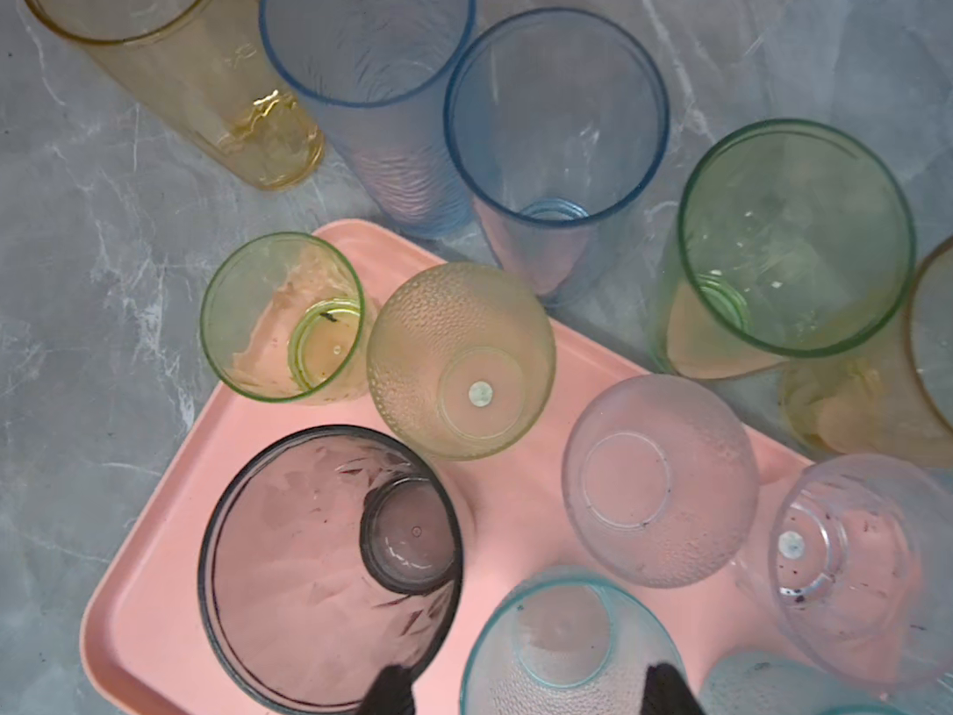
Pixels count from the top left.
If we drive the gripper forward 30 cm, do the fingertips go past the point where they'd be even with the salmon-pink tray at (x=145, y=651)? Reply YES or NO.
YES
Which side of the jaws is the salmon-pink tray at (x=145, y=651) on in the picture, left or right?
Left
